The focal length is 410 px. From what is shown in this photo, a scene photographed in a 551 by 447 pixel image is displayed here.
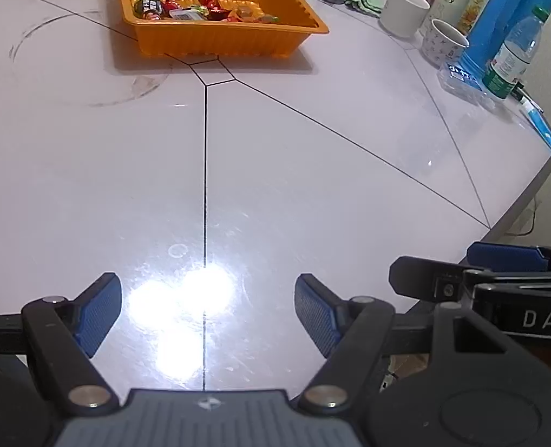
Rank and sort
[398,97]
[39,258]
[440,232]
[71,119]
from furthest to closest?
[398,97]
[440,232]
[71,119]
[39,258]

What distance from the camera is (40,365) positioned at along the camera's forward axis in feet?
0.22

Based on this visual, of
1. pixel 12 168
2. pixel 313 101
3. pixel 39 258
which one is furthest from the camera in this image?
pixel 313 101

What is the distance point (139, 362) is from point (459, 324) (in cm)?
25.4

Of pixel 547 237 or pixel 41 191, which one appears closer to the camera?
pixel 41 191

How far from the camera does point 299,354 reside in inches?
12.96

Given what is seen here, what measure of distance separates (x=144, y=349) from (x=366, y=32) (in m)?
0.67

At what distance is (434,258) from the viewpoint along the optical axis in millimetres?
436

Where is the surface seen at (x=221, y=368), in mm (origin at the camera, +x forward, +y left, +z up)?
(302, 39, -115)

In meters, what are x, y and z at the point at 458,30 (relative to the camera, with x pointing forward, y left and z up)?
(0.752, -0.421, 0.405)

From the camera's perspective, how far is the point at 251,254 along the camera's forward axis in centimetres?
36.5

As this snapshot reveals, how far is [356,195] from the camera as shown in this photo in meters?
0.45

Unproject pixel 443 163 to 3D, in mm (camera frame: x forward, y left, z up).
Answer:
(536, -241, 79)

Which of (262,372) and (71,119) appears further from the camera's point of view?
(71,119)

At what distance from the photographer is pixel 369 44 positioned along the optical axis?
2.172 feet

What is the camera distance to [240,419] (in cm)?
5.9

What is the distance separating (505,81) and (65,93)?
717 millimetres

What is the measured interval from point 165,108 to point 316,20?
257 millimetres

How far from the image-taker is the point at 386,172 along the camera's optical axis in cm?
48.5

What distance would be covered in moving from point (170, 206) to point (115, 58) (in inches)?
9.05

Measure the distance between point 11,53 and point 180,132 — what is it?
0.26 m

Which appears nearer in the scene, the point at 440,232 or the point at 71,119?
the point at 71,119

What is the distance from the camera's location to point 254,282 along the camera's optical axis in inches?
13.83
